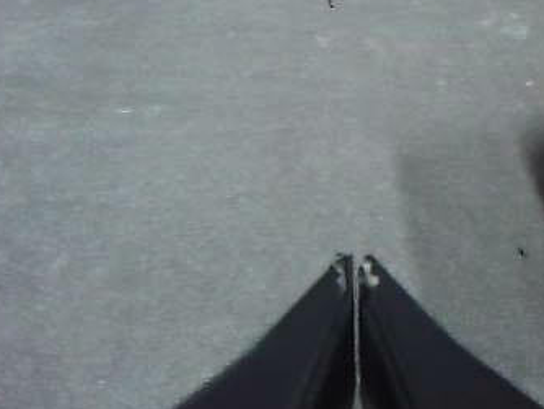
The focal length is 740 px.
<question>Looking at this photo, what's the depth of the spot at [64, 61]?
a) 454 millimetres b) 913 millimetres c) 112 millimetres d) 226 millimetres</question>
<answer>a</answer>
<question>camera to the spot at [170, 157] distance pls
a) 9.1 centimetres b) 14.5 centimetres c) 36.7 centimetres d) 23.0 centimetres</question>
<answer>c</answer>
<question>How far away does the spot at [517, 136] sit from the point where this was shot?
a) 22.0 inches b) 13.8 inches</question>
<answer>b</answer>
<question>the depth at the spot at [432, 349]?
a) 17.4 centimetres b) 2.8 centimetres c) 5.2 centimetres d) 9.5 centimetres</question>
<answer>d</answer>
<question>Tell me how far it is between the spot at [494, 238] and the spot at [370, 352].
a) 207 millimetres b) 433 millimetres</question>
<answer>a</answer>
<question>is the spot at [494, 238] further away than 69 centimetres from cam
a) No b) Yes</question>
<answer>a</answer>
